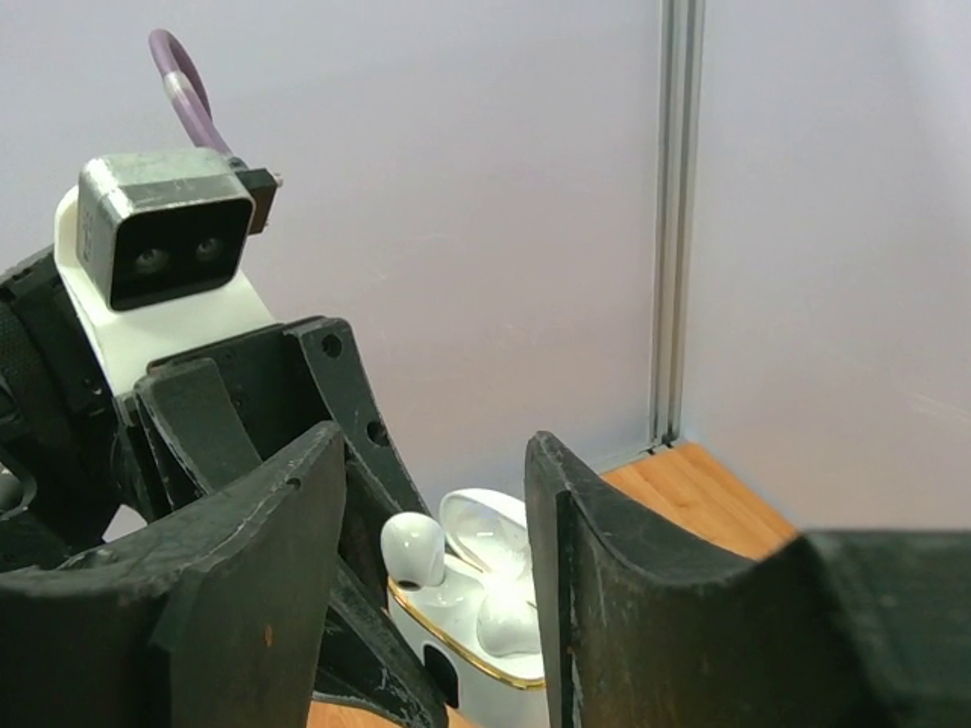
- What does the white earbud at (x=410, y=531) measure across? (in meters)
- Best guess: 0.016 m.
